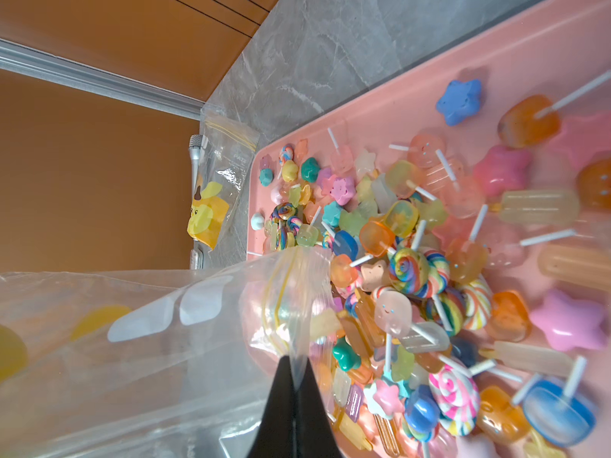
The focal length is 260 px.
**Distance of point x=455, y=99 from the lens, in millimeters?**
152 mm from the camera.

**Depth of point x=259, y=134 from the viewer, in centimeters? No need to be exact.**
40 cm or so.

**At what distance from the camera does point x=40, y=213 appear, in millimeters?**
It's about 554 mm away.

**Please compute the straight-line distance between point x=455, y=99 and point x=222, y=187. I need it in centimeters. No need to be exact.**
Roughly 36 cm in a straight line.

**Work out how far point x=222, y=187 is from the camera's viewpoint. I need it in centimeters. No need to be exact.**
43 cm.

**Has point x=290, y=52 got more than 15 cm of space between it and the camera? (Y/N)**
Y

